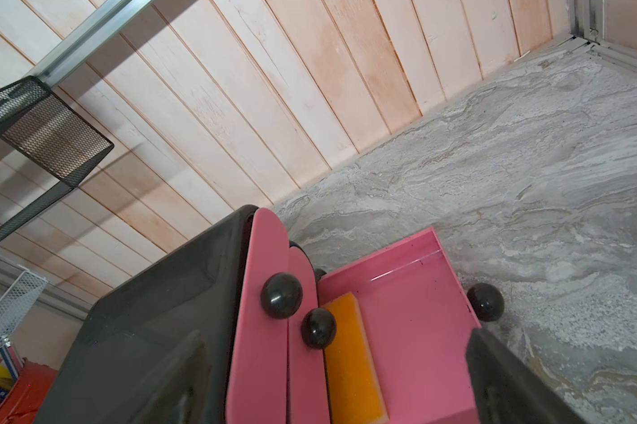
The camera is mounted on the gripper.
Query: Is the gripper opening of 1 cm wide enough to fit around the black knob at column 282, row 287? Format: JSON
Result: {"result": false}
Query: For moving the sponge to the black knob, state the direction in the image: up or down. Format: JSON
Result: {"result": "up"}
